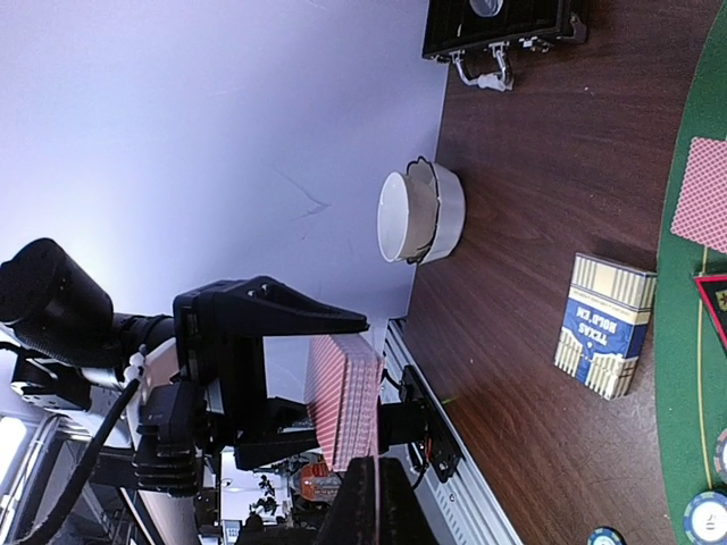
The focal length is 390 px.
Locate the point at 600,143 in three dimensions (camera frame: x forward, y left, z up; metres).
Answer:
(0.251, -0.179, 0.098)

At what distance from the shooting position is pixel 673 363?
0.612 ft

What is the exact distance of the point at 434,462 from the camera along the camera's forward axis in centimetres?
49.1

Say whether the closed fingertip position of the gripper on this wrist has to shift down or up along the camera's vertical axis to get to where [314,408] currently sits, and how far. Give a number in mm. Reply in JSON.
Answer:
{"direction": "down", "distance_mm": 27}

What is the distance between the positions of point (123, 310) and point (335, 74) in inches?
20.84

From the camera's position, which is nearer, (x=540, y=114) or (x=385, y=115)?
(x=540, y=114)

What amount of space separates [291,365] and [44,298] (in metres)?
0.57

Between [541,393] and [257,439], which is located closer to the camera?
[257,439]

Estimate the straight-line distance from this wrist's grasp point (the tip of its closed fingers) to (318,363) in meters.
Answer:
0.13

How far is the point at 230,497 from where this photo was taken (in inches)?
127.66

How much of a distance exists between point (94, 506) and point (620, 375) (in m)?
5.05

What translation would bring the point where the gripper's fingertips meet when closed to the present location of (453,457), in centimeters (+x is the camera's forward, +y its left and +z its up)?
(35.0, -10.6, -18.3)

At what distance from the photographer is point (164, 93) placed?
461 millimetres

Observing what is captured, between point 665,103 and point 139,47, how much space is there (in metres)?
0.61

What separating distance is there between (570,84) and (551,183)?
91 mm

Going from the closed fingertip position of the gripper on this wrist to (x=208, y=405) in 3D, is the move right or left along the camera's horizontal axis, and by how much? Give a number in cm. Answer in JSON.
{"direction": "left", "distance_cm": 9.0}

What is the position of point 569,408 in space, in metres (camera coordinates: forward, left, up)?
(0.278, -0.167, -0.115)

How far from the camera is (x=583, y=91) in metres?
0.26

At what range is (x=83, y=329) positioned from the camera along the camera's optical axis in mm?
175

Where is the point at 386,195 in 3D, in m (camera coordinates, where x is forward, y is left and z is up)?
(0.525, -0.024, 0.102)

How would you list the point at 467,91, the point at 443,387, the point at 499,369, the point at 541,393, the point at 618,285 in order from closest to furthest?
the point at 618,285, the point at 541,393, the point at 499,369, the point at 467,91, the point at 443,387

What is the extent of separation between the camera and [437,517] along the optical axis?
0.47m

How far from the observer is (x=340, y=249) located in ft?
2.07

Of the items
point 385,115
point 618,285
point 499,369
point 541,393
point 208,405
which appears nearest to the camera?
point 208,405

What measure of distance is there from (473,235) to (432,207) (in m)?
0.06

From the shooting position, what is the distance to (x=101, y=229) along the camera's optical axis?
1.707ft

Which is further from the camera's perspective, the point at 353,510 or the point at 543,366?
the point at 543,366
